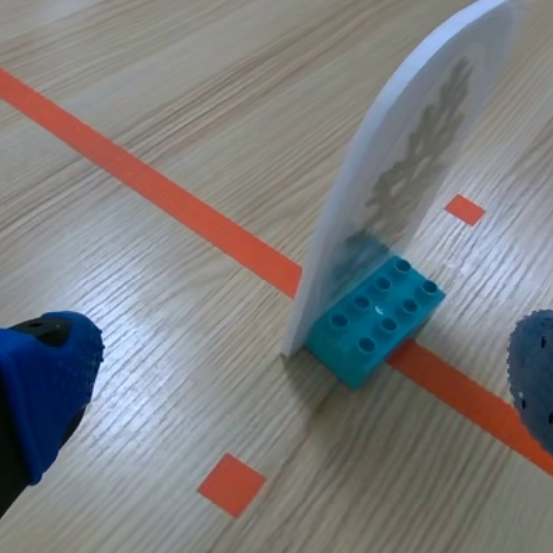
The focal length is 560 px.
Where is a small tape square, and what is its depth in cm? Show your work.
Pixel: (231, 483)
Edge pixels: (216, 505), (247, 465)
Size in the image = sqrt((247 - 216)^2 + (505 - 465)^2) = 51 px
Real size: about 2.0 cm
Distance from the camera = focal length * real size / size in the image = 560 * 2.0 / 51 = 22.0 cm
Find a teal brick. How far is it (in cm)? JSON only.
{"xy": [377, 321], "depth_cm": 24.8}
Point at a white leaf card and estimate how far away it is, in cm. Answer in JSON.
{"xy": [412, 177], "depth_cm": 20.2}
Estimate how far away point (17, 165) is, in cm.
31.0
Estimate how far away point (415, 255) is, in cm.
30.3
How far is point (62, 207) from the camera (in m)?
0.295
